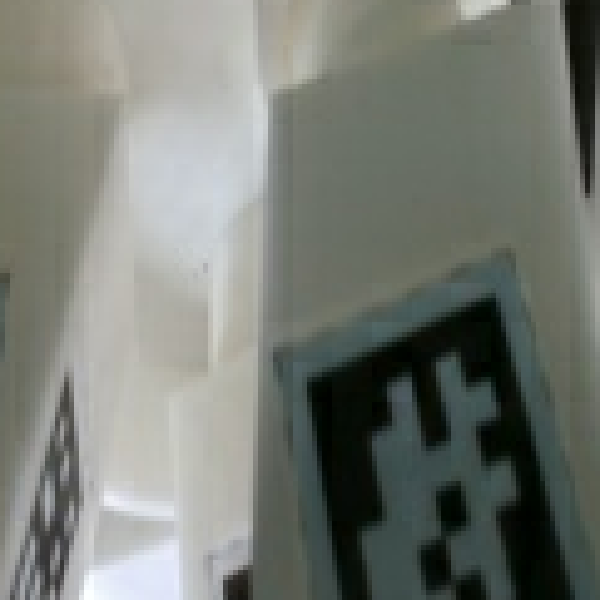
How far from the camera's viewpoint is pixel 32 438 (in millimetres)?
98

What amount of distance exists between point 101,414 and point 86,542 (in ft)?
0.039

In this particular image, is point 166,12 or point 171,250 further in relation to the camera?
point 171,250

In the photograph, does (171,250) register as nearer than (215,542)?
No

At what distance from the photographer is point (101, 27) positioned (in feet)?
0.438

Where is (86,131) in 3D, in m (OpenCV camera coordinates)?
(-0.030, -0.013, 0.114)

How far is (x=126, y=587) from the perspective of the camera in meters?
0.185

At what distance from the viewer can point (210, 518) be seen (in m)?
0.146

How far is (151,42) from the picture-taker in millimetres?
141

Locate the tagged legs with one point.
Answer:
(438, 374)

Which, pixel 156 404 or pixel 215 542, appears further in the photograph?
pixel 156 404

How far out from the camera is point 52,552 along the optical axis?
0.110 m

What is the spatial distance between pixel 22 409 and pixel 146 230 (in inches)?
2.56

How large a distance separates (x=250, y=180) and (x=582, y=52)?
0.233 feet

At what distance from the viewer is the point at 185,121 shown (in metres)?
0.150

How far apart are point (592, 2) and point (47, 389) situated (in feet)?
0.364

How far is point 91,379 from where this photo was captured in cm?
11.9

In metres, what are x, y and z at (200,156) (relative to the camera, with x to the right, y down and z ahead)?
(-0.019, -0.016, 0.154)
